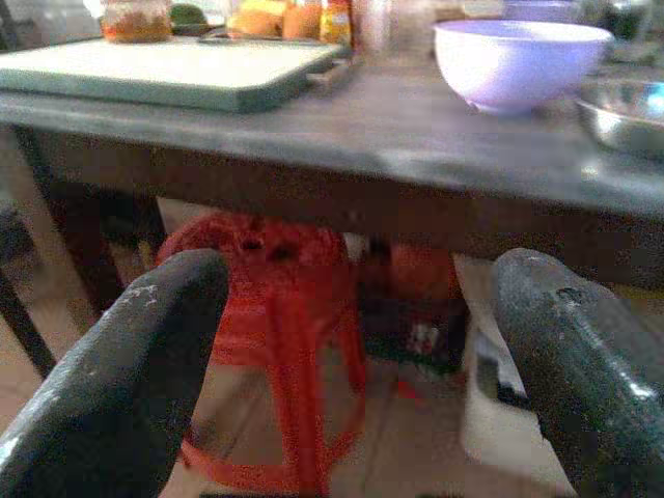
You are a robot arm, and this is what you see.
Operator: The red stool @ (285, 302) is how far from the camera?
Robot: 50.8 centimetres
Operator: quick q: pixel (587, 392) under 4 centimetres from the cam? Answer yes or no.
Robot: no
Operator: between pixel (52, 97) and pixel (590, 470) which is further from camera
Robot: pixel (52, 97)
